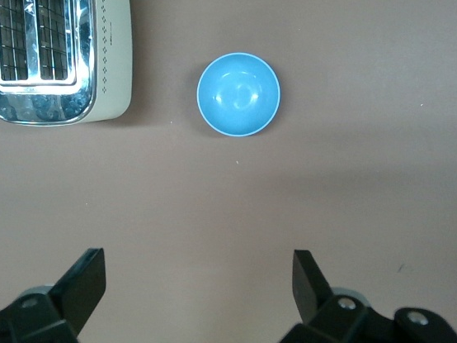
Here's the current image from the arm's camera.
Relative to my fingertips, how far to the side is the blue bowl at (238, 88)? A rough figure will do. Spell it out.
forty-four millimetres to the right
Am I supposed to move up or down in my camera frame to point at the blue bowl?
up
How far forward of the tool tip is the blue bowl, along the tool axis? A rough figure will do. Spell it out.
four hundred four millimetres
